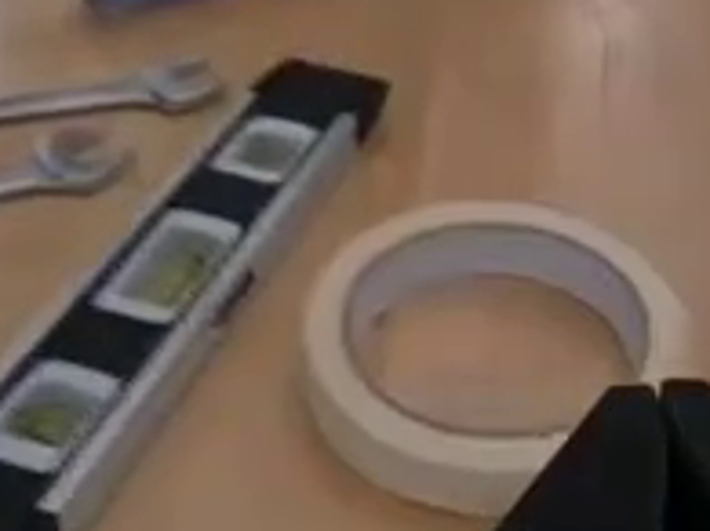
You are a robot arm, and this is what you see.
nearer the camera? pixel (307,150) or pixel (216,380) pixel (216,380)
how far is pixel (307,150) from pixel (384,496) in real life
I need it in centimeters. 12.9 centimetres
please estimate depth for pixel (140,514)
I need it in centimeters. 29.8 centimetres
How far into the scene is pixel (274,521), counting from the camera? I need it in centimeters. 29.5 centimetres
What's the distance to pixel (74,420) from the camera position? I need it in centimeters. 30.5 centimetres
Estimate how far pixel (216,380) lies from pixel (74,420) in the physical scene. I need it in centimeters. 4.1 centimetres
